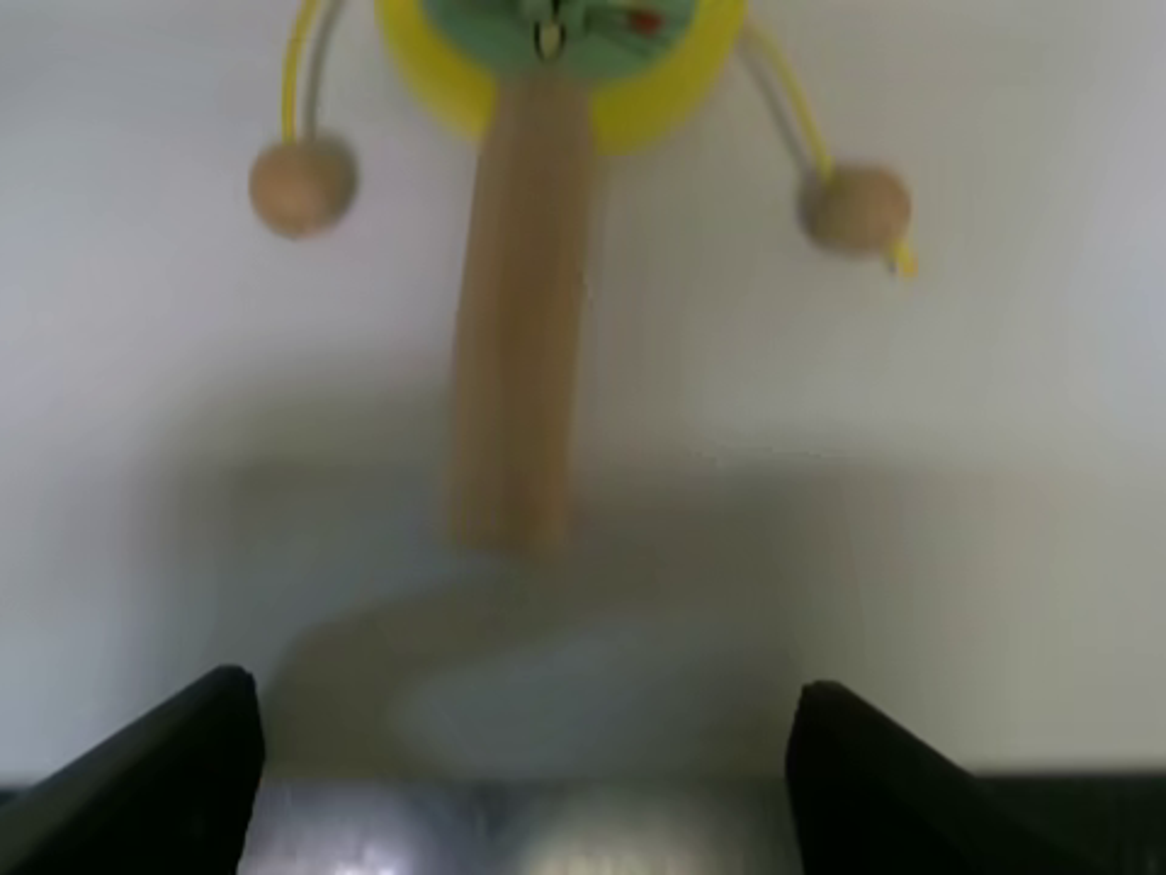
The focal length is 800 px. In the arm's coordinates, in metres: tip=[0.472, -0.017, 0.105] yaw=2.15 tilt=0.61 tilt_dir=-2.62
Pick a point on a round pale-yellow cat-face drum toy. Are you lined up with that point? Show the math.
Round pale-yellow cat-face drum toy: at (559, 76)
Going straight down, the gripper lands at: (527, 689)
Gap right in the picture ≈ 0.002 m
Gap up in the picture ≈ 0.075 m
Picture right, in the arm's axes = (cos(yaw), sin(yaw)) = (cos(2.15), sin(2.15)) = (-0.547, 0.837)
Picture up, in the arm's axes = (-sin(yaw), cos(yaw)) = (-0.837, -0.547)
Move = gap right × picture right + gap up × picture up = 0.002 × (-0.547, 0.837) + 0.075 × (-0.837, -0.547) = (-0.064, -0.039) m
Goal = tip + move = (0.472, -0.017) + (-0.064, -0.039) = (0.408, -0.056) m
Distance to move = √((-0.064)² + (-0.039)²) = 0.075 m
Lined up (within 0.02 m)? 0.075 ≥ 0.02, so no
